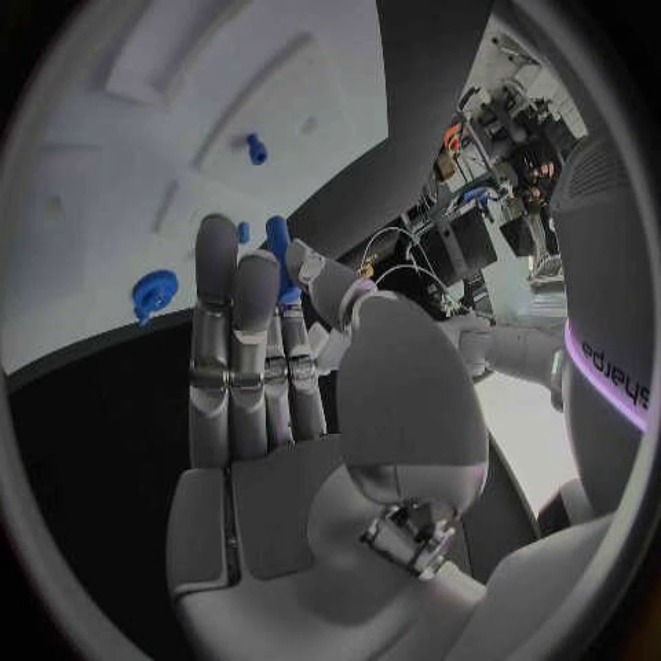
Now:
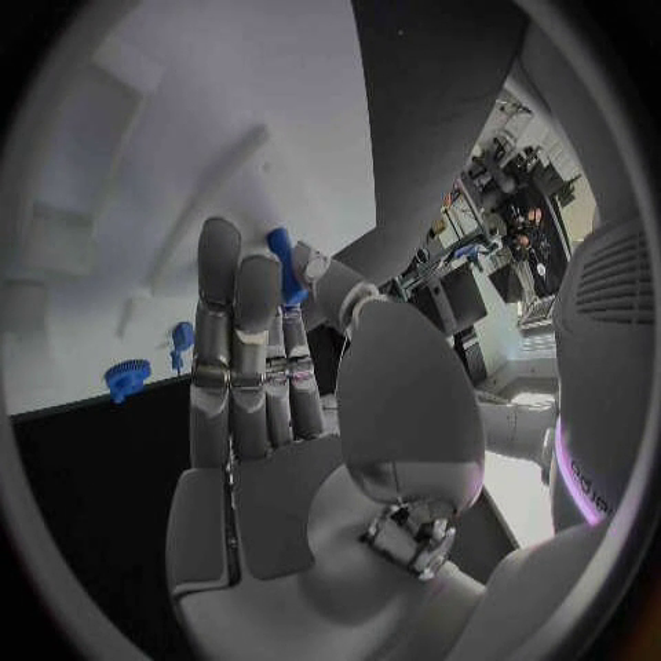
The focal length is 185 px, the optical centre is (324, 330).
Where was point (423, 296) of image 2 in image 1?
[433, 241]
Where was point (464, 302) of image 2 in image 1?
[474, 245]
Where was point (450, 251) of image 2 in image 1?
[460, 194]
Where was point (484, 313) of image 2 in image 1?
[494, 258]
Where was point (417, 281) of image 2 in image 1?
[427, 226]
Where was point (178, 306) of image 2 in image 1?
[213, 198]
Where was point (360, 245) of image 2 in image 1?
[372, 159]
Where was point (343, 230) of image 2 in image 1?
[359, 136]
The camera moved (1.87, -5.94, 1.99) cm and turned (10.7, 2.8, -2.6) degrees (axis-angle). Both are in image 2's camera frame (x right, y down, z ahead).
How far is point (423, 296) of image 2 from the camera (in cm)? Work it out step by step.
In image 1: (433, 241)
Lens distortion: too large to triangulate
Estimated depth ≈ 104.9 cm
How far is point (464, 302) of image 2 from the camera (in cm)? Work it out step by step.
In image 1: (474, 245)
Lens distortion: too large to triangulate
Estimated depth ≈ 90.4 cm
